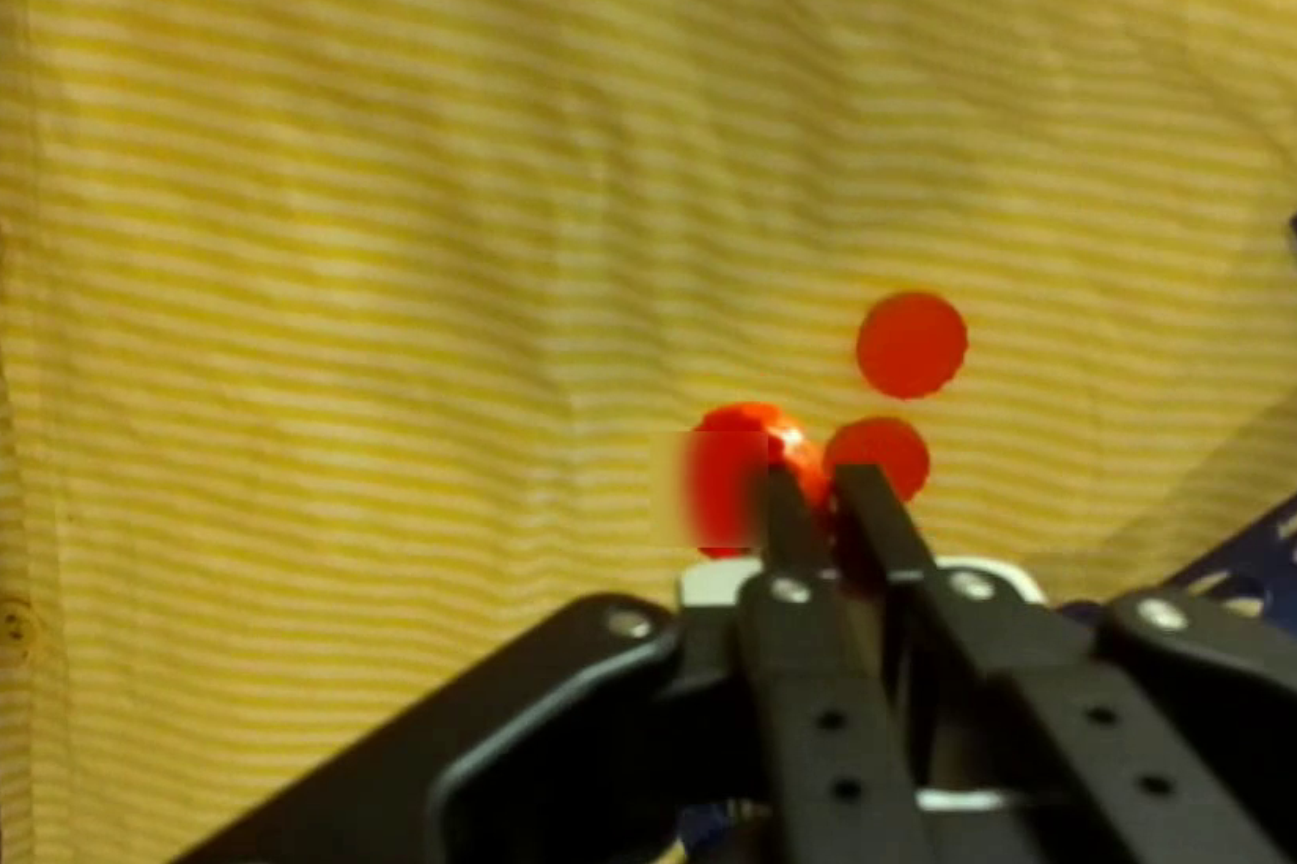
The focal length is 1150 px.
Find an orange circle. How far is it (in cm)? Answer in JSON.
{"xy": [913, 328], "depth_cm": 33.3}
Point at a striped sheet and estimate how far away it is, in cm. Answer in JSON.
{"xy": [493, 115], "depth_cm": 29.7}
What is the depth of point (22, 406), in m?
0.326
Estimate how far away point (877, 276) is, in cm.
32.6
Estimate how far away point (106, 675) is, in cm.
35.6
